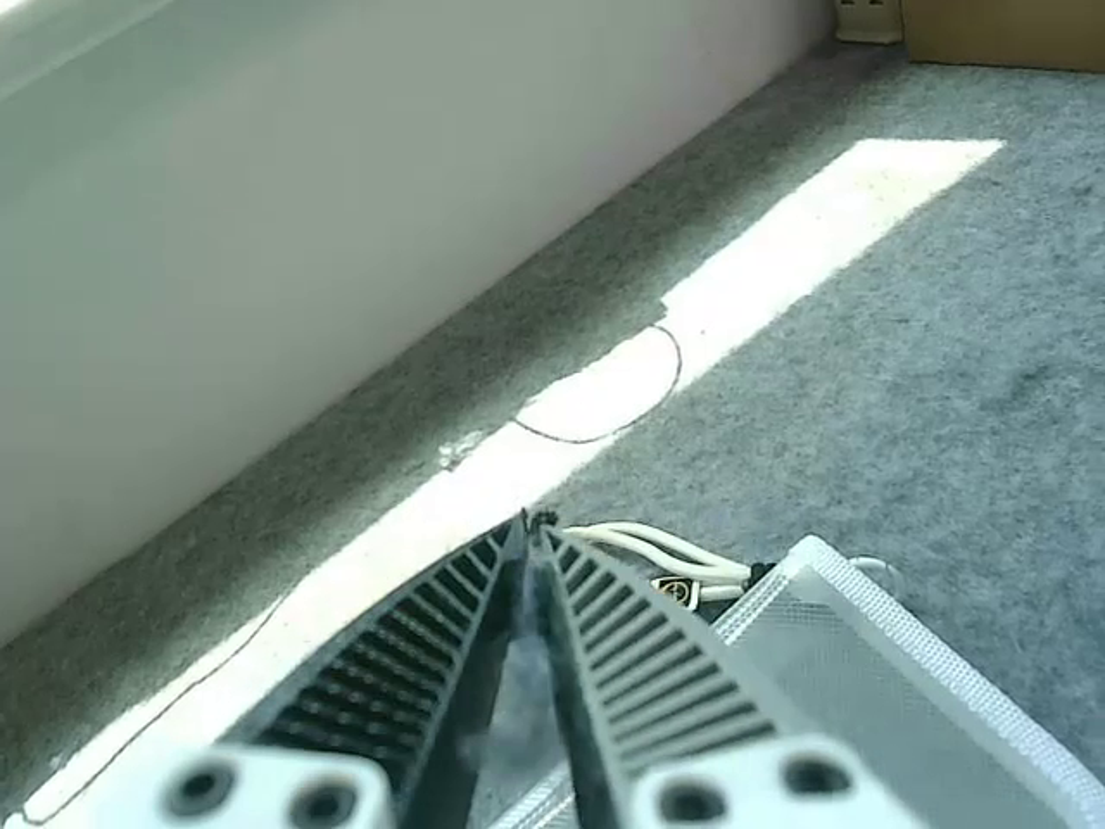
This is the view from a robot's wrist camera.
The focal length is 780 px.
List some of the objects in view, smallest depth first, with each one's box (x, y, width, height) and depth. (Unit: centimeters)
- gray mesh pouch: [492, 537, 613, 292], 26.0 cm
- white cable: [565, 522, 338, 79], 30.5 cm

